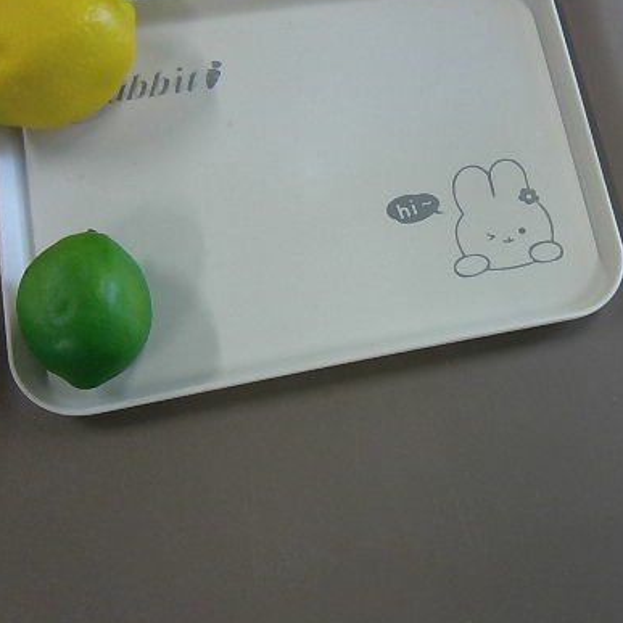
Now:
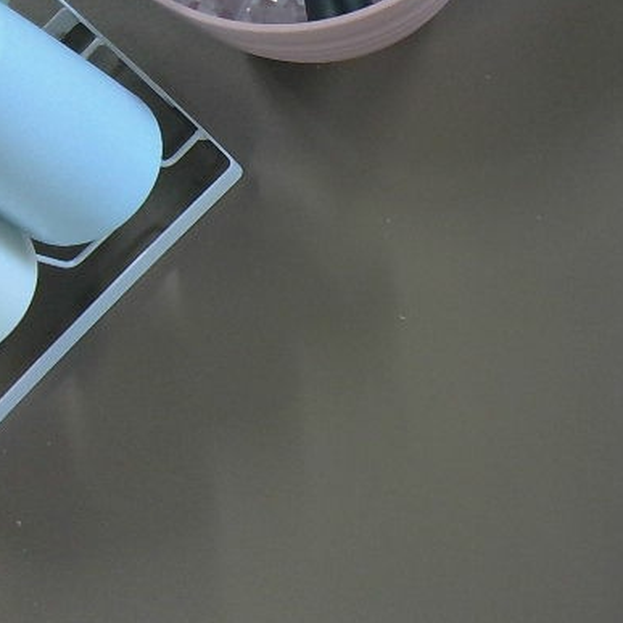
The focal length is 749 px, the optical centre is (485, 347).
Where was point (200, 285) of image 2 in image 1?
out of view
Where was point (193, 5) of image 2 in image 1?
out of view
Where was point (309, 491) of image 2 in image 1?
out of view
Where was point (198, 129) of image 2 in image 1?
out of view
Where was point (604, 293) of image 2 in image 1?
out of view
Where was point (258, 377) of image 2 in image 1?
out of view
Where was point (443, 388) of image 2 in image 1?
out of view
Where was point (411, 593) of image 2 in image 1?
out of view
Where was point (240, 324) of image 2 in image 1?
out of view
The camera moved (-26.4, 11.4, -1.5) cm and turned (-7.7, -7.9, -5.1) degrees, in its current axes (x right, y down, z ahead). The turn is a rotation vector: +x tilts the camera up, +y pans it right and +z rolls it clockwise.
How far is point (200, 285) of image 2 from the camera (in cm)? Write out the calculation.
In image 1: out of view, so can't triangulate
Depth by eye ≈ 39.2 cm
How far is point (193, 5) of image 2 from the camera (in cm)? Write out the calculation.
In image 1: out of view, so can't triangulate
Depth by eye ≈ 35.5 cm
